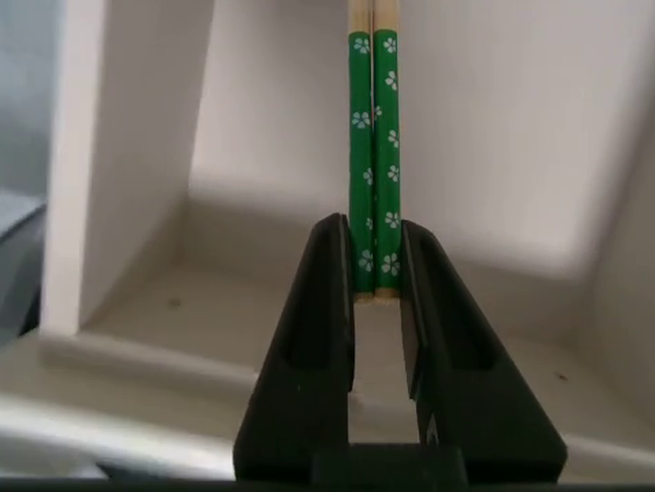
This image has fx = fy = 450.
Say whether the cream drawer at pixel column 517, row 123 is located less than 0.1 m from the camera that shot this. no
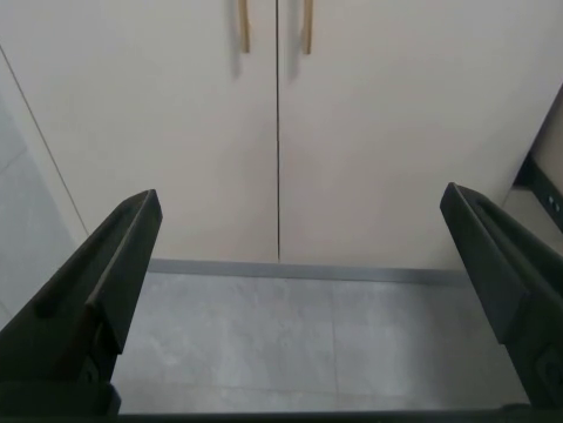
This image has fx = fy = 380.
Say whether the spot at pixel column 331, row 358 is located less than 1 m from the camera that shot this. yes
